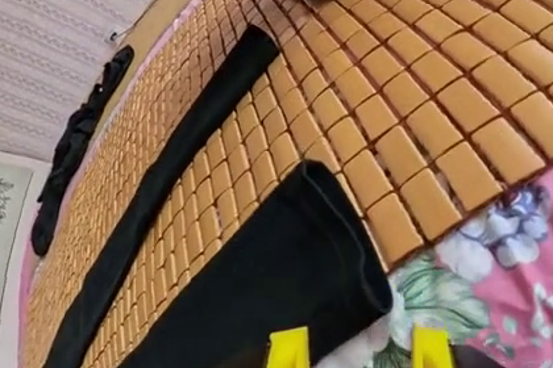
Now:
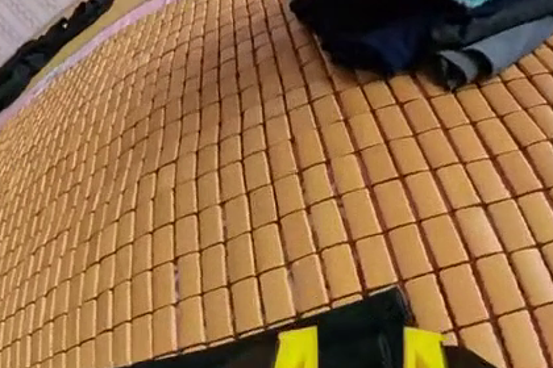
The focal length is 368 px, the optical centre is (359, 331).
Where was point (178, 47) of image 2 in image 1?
[190, 55]
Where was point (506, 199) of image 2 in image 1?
[487, 14]
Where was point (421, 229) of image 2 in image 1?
[411, 71]
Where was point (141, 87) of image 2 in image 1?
[170, 97]
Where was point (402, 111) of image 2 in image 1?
out of view
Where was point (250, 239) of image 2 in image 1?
[269, 154]
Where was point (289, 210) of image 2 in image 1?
[295, 116]
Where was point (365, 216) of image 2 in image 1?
[358, 86]
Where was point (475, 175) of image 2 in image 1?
[452, 10]
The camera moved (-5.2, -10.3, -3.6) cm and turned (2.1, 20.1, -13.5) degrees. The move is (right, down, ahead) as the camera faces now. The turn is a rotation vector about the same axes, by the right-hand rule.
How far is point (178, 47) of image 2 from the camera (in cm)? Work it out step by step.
In image 1: (190, 55)
Lens distortion: too large to triangulate
Depth ~ 48.9 cm
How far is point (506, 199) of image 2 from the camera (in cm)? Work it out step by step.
In image 1: (487, 14)
Lens distortion: too large to triangulate
Depth ~ 28.6 cm
